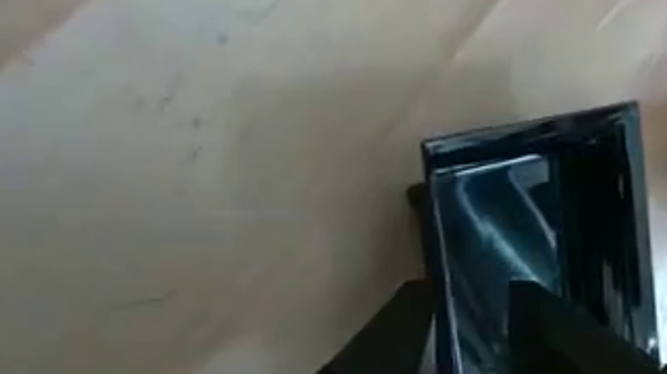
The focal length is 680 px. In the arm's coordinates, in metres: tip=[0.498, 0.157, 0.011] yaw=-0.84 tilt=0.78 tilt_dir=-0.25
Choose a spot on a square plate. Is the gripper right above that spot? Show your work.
Square plate: pixel (562, 237)
Spot straight below the gripper: (466, 318)
Error right in the picture ≈ 0.026 m
Error up in the picture ≈ 0.013 m
Picture right, in the arm's axes = (cos(yaw), sin(yaw)) = (cos(-0.84), sin(-0.84)) = (0.667, -0.745)
Picture up, in the arm's axes = (-sin(yaw), cos(yaw)) = (0.745, 0.667)
Move = error right × picture right + error up × picture up = 0.026 × (0.667, -0.745) + 0.013 × (0.745, 0.667) = (0.027, -0.011) m
Target = tip + move = (0.498, 0.157) + (0.027, -0.011) = (0.525, 0.146) m
Distance to move = √(0.027² + (-0.011)²) = 0.029 m
Lined up (within 0.02 m)? 0.029 ≥ 0.02, so no
